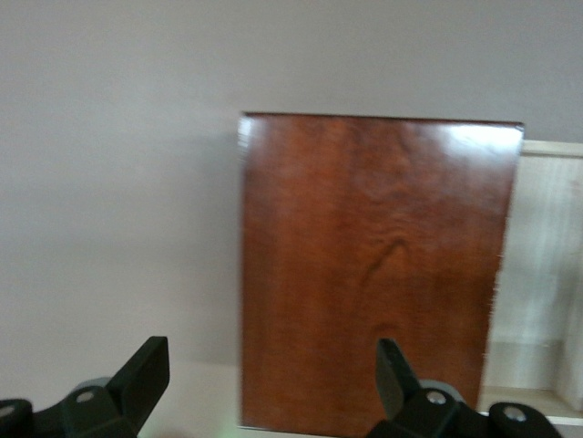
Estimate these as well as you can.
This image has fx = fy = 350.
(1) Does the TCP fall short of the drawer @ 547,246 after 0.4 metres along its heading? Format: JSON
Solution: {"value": false}
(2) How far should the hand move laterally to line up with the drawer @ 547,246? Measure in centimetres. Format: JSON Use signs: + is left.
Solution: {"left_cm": -32}
